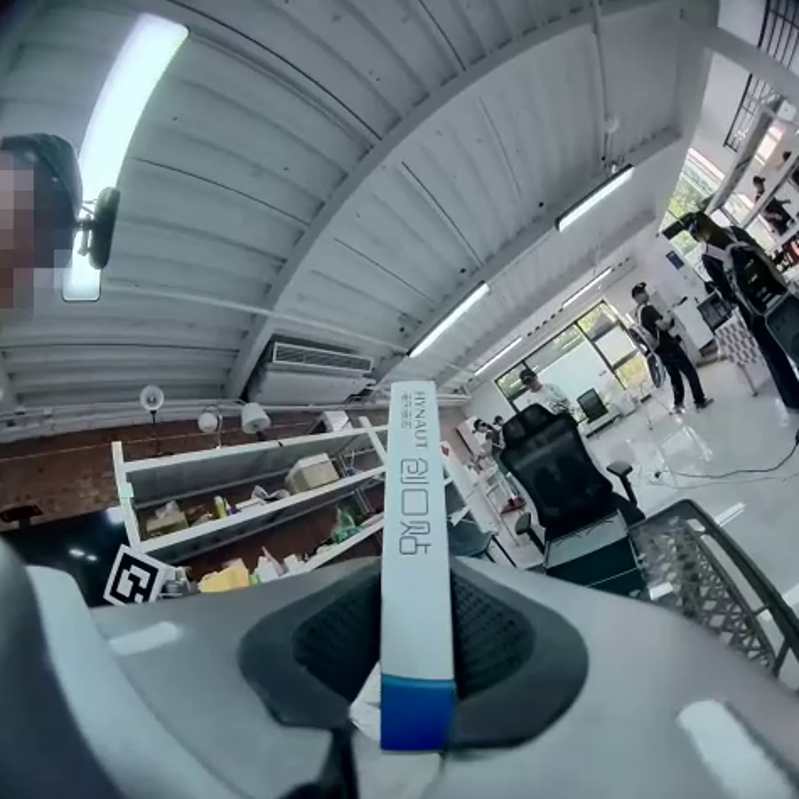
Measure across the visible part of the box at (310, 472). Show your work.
Actual span ~ 35.8 cm
Opposite edges: (285, 481), (332, 465)
Span in the image = sqrt((332 - 285)**2 + (481 - 465)**2) = 50 px
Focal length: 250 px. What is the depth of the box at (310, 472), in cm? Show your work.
Distance = focal length * actual span / span in the image = 250 * 35.8 / 50 = 179.0 cm
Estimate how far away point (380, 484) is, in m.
2.981
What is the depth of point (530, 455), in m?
1.479
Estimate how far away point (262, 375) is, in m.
2.030
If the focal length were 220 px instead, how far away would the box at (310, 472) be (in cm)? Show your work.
Distance = focal length * actual span / span in the image = 220 * 35.8 / 50 = 157.5 cm
